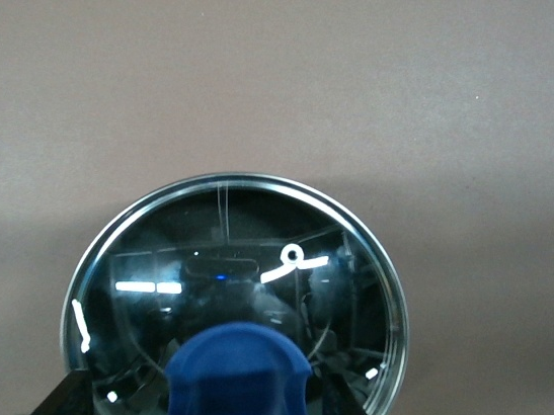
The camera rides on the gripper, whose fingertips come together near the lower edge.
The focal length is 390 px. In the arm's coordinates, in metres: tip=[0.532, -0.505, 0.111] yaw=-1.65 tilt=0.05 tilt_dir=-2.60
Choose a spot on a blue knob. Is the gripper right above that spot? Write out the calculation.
Blue knob: at (237, 377)
Where the gripper would land: (208, 395)
Gap right in the picture ≈ 0.012 m
Gap up in the picture ≈ 0.014 m
Picture right, in the arm's axes = (cos(yaw), sin(yaw)) = (cos(-1.65), sin(-1.65)) = (-0.079, -0.997)
Picture up, in the arm's axes = (-sin(yaw), cos(yaw)) = (0.997, -0.079)
Move = gap right × picture right + gap up × picture up = 0.012 × (-0.079, -0.997) + 0.014 × (0.997, -0.079) = (0.013, -0.013) m
Target = tip + move = (0.532, -0.505) + (0.013, -0.013) = (0.545, -0.518) m
Length of the move = √(0.013² + (-0.013)²) = 0.018 m
Lined up (within 0.02 m)? 0.018 < 0.02, so yes
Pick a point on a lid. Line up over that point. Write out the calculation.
Lid: at (220, 250)
Where the gripper would land: (208, 395)
Gap right in the picture ≈ 0.007 m
Gap up in the picture ≈ 0.055 m
Picture right, in the arm's axes = (cos(yaw), sin(yaw)) = (cos(-1.65), sin(-1.65)) = (-0.079, -0.997)
Picture up, in the arm's axes = (-sin(yaw), cos(yaw)) = (0.997, -0.079)
Move = gap right × picture right + gap up × picture up = 0.007 × (-0.079, -0.997) + 0.055 × (0.997, -0.079) = (0.054, -0.011) m
Target = tip + move = (0.532, -0.505) + (0.054, -0.011) = (0.586, -0.516) m
Length of the move = √(0.054² + (-0.011)²) = 0.055 m
Lined up already (within 0.02 m)? 0.055 ≥ 0.02, so no
